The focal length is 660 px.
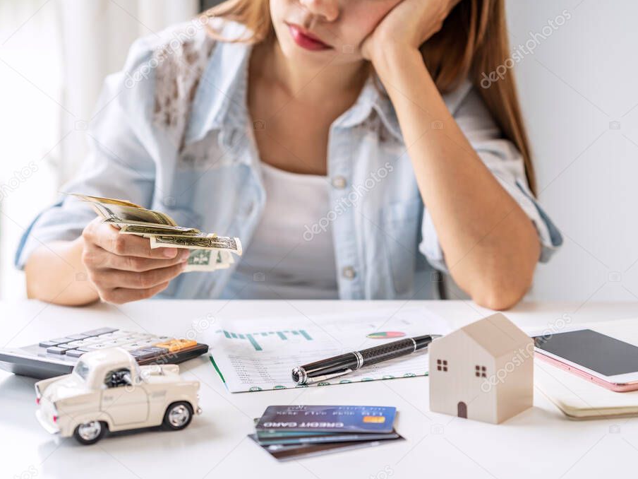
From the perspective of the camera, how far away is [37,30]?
2.11 meters

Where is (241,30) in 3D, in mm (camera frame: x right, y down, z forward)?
(-166, -445, 1405)

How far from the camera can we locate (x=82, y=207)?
1.18 metres

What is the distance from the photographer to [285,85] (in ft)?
4.75

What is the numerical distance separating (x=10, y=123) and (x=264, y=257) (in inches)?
48.0

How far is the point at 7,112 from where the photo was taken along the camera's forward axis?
83.1 inches

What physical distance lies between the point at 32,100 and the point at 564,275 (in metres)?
1.81

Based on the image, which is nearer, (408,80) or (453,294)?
(408,80)

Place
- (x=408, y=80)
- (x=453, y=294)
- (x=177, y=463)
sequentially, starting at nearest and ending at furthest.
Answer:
(x=177, y=463) < (x=408, y=80) < (x=453, y=294)

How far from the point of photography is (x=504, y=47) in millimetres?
1380

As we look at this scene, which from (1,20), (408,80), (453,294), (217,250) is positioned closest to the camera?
(217,250)

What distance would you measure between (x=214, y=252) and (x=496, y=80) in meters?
0.77

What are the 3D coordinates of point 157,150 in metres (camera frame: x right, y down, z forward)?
(-0.32, -0.18, 1.29)

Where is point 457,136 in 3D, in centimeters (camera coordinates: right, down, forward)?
(25, -18, 117)

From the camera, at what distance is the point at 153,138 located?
1.30 m

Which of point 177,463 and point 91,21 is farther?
point 91,21

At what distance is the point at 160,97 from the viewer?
1.34 metres

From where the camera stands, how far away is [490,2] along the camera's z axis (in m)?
1.37

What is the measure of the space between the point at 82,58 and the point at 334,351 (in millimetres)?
1734

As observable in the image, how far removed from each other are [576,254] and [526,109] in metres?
0.48

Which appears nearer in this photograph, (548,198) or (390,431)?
(390,431)

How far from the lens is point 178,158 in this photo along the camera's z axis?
1363mm

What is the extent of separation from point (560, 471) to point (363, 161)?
3.12ft
